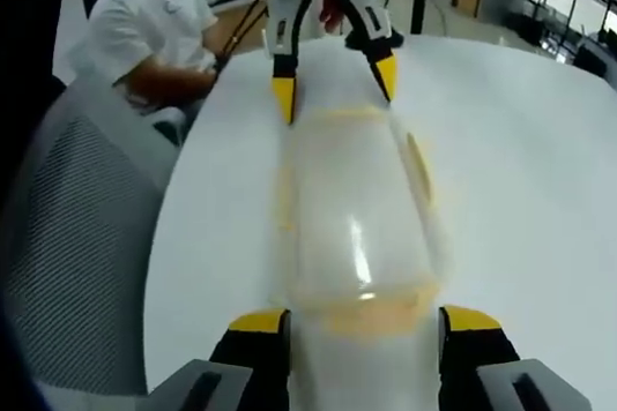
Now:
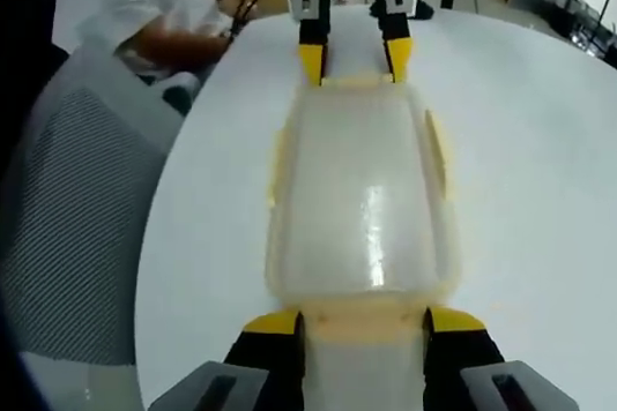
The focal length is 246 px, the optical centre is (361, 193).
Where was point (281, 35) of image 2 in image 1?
[266, 69]
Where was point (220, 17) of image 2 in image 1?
[204, 55]
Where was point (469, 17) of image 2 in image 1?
[439, 40]
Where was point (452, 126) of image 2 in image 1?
[430, 144]
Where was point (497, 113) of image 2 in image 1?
[471, 128]
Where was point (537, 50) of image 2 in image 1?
[507, 64]
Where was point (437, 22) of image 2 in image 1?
[409, 48]
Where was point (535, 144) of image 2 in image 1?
[509, 152]
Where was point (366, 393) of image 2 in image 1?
[378, 390]
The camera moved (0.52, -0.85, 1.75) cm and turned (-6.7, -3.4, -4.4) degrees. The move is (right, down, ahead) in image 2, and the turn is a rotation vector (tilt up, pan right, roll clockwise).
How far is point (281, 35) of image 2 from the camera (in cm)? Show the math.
Same point in image 1: (266, 69)
Lens distortion: too large to triangulate
Depth by eye: about 28.5 cm
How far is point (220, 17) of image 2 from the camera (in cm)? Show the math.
Same point in image 1: (204, 55)
Lens distortion: too large to triangulate
Depth by eye: about 50.3 cm
